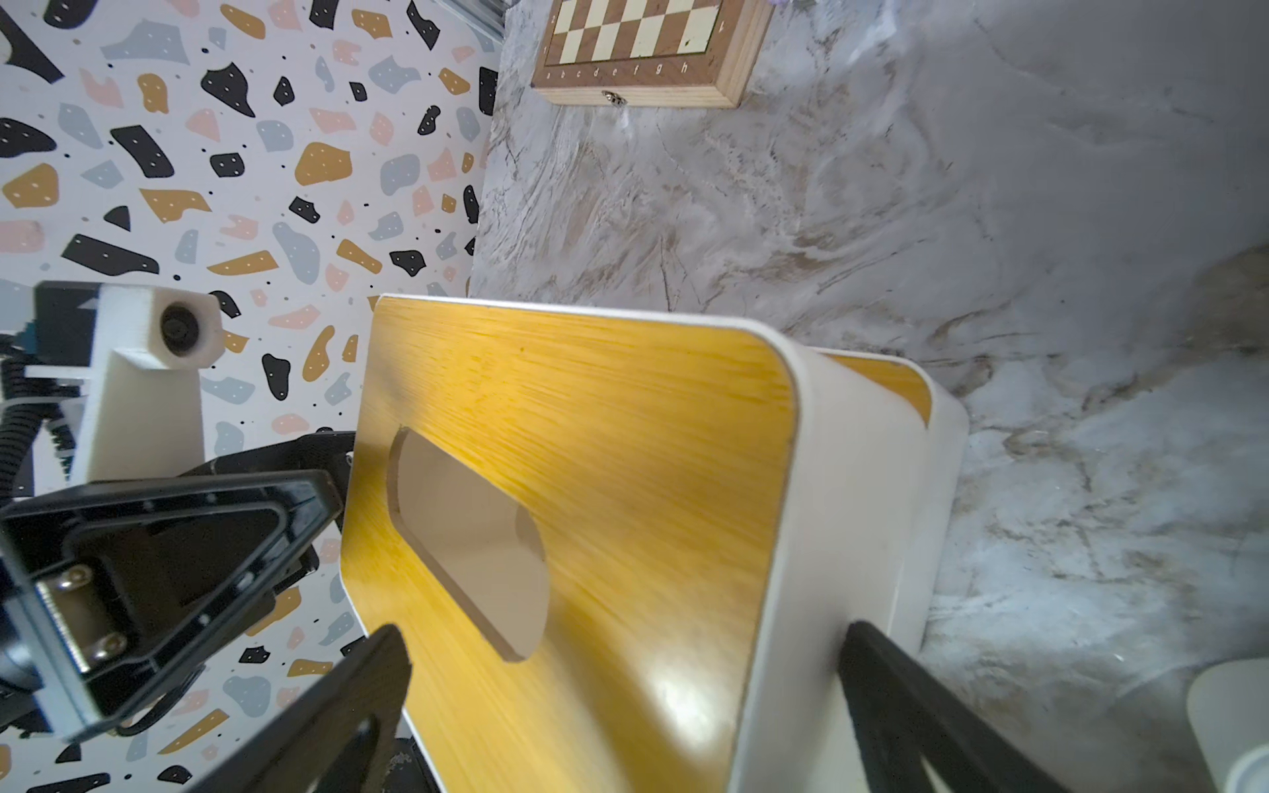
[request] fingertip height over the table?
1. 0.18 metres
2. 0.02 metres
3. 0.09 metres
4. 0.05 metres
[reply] 1
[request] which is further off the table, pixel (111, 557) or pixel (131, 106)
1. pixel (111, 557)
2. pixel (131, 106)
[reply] 2
